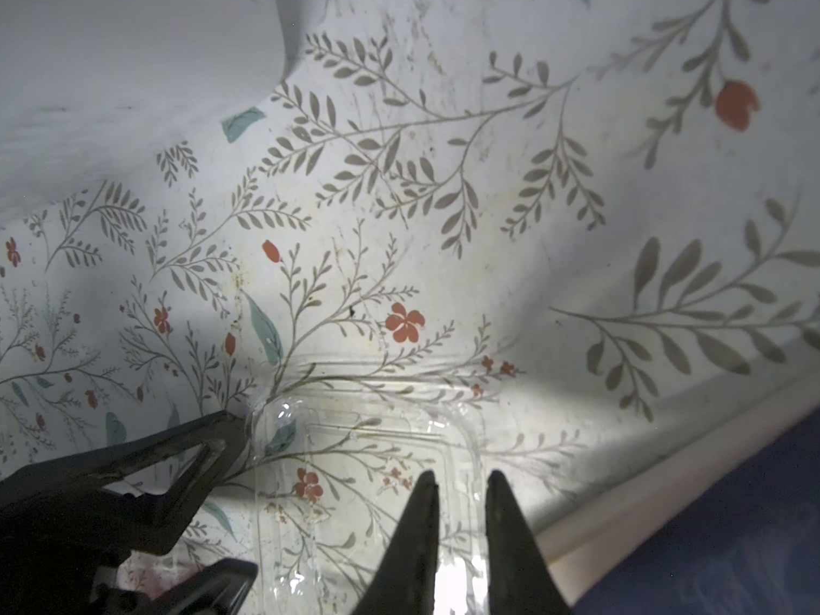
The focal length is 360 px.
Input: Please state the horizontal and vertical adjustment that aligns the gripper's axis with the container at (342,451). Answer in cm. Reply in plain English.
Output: To center the container at (342,451) on the tool axis, the gripper moves 5 cm left and 4 cm down.
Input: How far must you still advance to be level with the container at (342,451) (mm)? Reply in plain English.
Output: Measured along the approach axis, the fingertips are short of the container at (342,451) by 43 mm.
